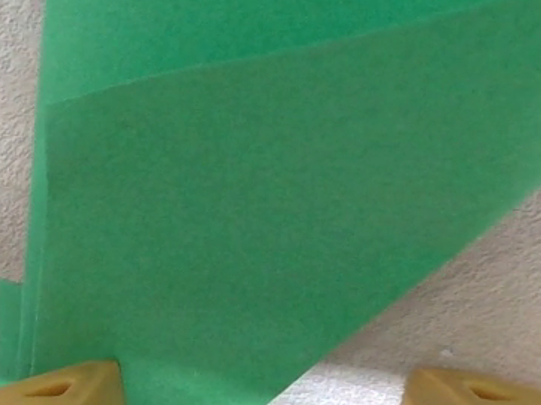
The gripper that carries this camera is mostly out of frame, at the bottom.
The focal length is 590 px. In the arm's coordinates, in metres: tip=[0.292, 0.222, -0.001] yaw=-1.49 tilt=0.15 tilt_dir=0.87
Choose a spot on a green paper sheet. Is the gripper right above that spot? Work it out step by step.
Green paper sheet: pixel (335, 36)
Where the gripper would land: (274, 386)
Gap right in the picture ≈ 0.008 m
Gap up in the picture ≈ 0.056 m
Picture right, in the arm's axes = (cos(yaw), sin(yaw)) = (cos(-1.49), sin(-1.49)) = (0.081, -0.997)
Picture up, in the arm's axes = (-sin(yaw), cos(yaw)) = (0.997, 0.081)
Move = gap right × picture right + gap up × picture up = 0.008 × (0.081, -0.997) + 0.056 × (0.997, 0.081) = (0.056, -0.003) m
New position = tip + move = (0.292, 0.222) + (0.056, -0.003) = (0.348, 0.219) m
Distance to move = √(0.056² + (-0.003)²) = 0.056 m
Lined up (within 0.02 m)? 0.056 ≥ 0.02, so no
